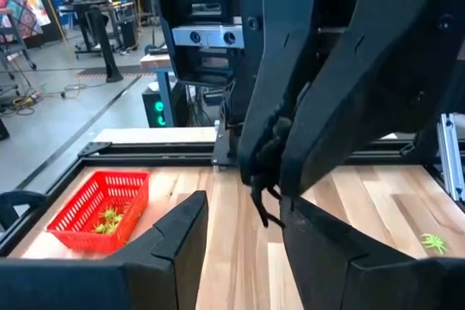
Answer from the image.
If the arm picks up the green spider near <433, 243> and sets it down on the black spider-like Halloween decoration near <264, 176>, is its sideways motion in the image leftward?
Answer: yes
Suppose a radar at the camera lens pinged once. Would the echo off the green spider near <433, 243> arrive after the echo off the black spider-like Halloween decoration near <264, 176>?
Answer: yes
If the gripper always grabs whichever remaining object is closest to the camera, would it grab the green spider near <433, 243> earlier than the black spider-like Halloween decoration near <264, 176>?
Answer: no
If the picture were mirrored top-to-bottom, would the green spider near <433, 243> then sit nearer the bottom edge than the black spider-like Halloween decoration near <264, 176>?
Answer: no
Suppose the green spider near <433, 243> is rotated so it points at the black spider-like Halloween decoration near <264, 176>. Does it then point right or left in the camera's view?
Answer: left
